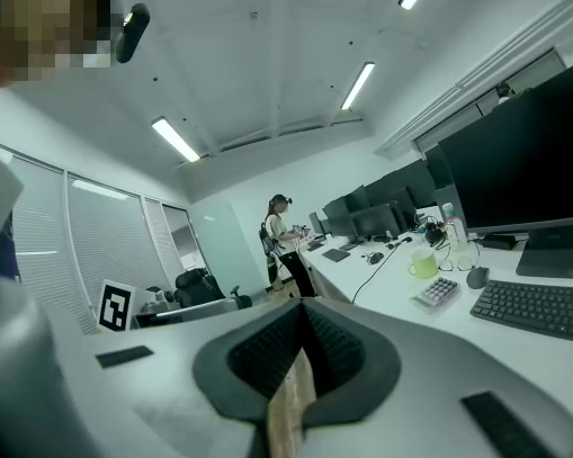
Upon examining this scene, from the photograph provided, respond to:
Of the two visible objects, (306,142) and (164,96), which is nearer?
(164,96)

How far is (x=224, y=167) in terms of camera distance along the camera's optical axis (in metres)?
3.694

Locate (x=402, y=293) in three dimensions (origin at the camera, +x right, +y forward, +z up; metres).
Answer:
(0.403, 0.509, -0.238)

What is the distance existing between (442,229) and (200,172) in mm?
4289

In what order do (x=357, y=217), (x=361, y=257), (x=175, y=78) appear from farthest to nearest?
(x=175, y=78), (x=357, y=217), (x=361, y=257)

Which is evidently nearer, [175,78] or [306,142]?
[175,78]

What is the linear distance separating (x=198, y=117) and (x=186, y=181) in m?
1.516

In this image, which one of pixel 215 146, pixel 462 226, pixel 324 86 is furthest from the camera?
pixel 215 146

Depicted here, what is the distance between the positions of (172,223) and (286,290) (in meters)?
2.415

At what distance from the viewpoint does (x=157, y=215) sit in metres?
2.267

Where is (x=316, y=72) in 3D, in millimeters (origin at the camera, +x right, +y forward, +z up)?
(481, 2295, 2809)

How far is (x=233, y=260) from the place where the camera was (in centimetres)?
348.7

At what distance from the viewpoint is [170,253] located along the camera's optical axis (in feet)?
7.468

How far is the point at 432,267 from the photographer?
0.476m

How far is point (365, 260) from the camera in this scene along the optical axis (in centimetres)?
97.1

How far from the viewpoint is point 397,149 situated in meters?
3.526

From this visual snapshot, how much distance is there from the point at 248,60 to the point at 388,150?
390.9 cm

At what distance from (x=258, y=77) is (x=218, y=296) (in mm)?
3274

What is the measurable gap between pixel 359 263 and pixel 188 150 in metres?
2.729

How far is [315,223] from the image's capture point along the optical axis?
240.3 centimetres

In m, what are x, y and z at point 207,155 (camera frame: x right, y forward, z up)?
(-1.913, 3.685, 1.698)

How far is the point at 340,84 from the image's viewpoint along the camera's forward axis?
2696 millimetres
